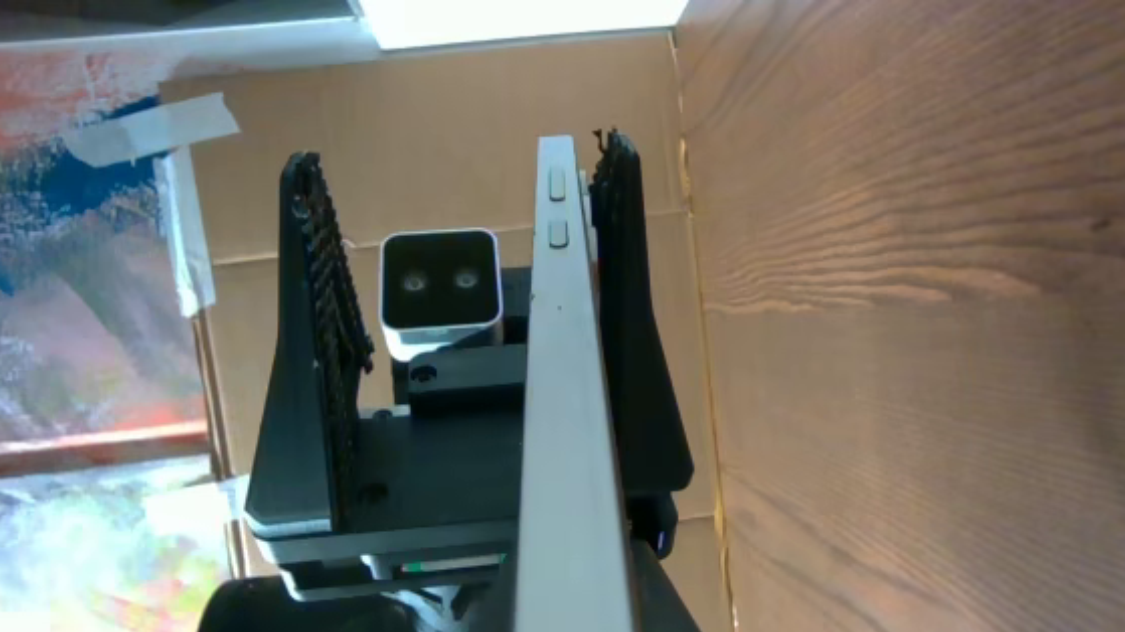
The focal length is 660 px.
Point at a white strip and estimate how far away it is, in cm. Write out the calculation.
Position in the image: (188, 121)
Endpoints: (70, 152), (228, 111)
Size in the image = sqrt((228 - 70)^2 + (152 - 111)^2) = 163 px
Physical size: about 18.7 cm
Distance = focal length * physical size / size in the image = 660 * 18.7 / 163 = 75.7 cm
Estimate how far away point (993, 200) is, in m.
0.308
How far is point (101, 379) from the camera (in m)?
0.761
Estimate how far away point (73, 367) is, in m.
0.759
